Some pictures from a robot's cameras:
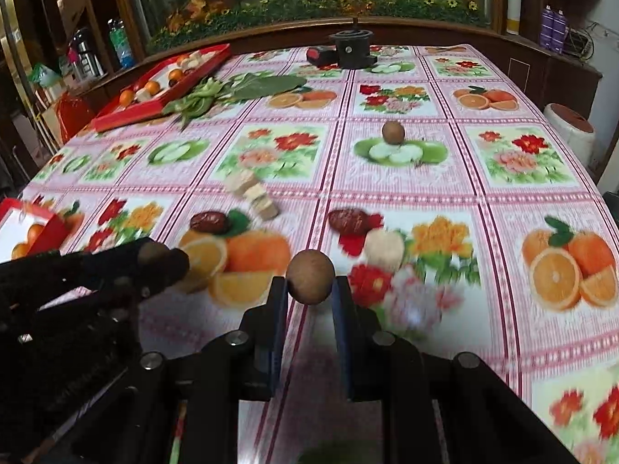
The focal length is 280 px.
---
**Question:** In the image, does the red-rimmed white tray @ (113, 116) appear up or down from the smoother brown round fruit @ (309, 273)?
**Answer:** Up.

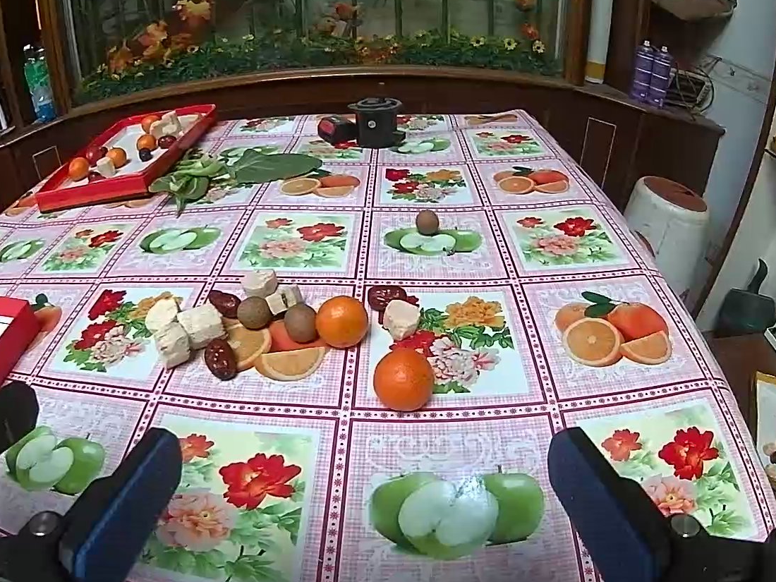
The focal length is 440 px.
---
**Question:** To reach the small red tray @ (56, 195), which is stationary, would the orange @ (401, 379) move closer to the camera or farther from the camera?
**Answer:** Farther.

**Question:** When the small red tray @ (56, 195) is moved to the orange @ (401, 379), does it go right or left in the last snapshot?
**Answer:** Right.

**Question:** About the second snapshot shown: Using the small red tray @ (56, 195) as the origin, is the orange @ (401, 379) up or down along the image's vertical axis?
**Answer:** Down.

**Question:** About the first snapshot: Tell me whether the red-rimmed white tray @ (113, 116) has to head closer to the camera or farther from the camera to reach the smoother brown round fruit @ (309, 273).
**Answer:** Closer.

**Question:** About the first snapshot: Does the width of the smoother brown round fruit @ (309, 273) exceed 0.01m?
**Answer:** Yes.

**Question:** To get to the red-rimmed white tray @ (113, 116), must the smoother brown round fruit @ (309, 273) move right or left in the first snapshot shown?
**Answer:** Left.

